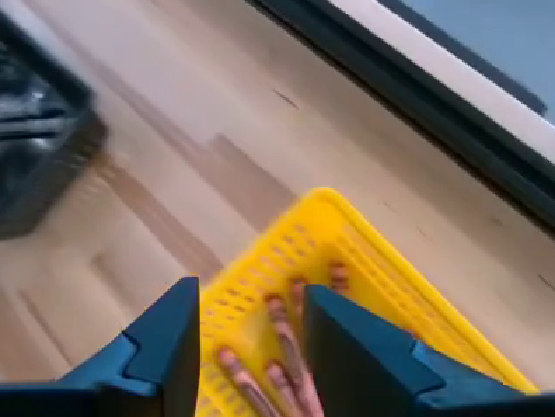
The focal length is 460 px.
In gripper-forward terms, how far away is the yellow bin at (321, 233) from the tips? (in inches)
4.3 inches.

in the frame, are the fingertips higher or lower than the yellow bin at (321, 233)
Lower.

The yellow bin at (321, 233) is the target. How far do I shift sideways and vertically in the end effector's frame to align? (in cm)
Right: 3.8 centimetres and down: 2.7 centimetres.

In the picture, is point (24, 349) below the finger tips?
Yes.

